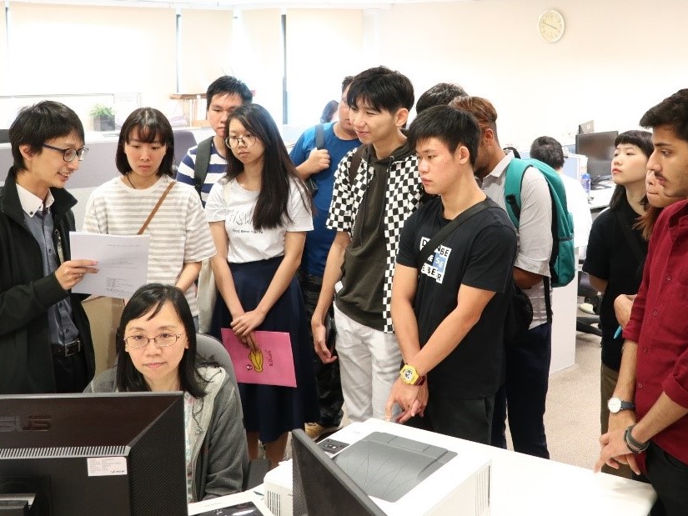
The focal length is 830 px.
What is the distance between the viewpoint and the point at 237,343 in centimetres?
303

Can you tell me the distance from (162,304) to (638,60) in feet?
22.8

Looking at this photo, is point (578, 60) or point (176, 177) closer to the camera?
point (176, 177)

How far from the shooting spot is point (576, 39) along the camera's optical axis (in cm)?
838

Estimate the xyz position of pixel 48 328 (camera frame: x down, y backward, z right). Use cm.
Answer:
(19, -228, -82)

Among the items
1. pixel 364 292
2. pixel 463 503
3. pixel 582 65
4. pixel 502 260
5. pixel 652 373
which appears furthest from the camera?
pixel 582 65

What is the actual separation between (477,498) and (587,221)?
351cm

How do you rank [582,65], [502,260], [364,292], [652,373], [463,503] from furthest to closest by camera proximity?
[582,65] → [364,292] → [502,260] → [652,373] → [463,503]

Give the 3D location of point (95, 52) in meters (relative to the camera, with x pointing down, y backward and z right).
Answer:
(-2.24, -9.00, -2.72)

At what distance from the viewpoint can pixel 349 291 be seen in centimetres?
278

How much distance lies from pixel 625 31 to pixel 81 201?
221 inches

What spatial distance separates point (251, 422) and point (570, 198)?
2.62 meters

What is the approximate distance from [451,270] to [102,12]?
7795mm

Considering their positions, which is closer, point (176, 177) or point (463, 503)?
point (463, 503)

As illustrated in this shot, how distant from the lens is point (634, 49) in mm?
7926

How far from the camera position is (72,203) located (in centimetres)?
239

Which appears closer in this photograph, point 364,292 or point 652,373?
point 652,373

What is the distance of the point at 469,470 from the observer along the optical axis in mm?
1616

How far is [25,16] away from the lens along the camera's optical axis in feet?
27.9

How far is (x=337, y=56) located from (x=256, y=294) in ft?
26.0

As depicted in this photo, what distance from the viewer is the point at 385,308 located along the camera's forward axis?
2.62 metres

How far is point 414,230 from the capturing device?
242 cm

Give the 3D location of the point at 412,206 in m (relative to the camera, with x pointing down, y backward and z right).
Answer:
(-0.16, -2.58, 0.21)
